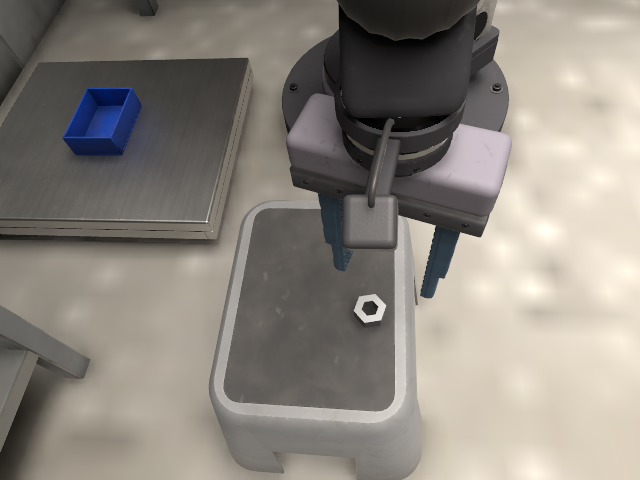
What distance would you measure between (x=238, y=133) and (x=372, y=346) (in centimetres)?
61.2

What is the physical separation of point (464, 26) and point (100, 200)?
808 millimetres

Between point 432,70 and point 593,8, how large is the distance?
4.047 ft

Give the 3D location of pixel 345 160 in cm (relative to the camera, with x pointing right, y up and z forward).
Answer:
(1.5, 4.7, 27.4)

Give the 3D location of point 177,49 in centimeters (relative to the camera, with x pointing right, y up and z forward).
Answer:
(-37.2, 49.8, 121.0)

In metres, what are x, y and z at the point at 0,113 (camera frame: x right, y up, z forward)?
(-0.785, 0.311, 1.137)

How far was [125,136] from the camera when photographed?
921 mm

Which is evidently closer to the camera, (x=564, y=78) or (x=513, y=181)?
(x=513, y=181)

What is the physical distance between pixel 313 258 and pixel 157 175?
440 mm

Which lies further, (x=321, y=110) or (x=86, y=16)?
(x=86, y=16)

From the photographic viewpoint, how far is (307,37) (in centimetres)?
118.8

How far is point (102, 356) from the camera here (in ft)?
2.567

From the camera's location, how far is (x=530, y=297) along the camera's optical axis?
77.1 cm

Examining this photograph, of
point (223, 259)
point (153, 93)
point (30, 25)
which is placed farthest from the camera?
point (30, 25)

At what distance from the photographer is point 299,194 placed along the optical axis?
3.037 ft

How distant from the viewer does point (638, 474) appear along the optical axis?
0.626 metres

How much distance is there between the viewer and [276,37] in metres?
1.199

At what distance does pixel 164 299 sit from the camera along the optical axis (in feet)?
2.719

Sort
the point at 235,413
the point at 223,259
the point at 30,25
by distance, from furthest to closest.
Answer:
the point at 30,25, the point at 223,259, the point at 235,413

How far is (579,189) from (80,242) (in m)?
0.967

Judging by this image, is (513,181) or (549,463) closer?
(549,463)

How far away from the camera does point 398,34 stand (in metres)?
0.186

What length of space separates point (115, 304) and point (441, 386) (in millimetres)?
578
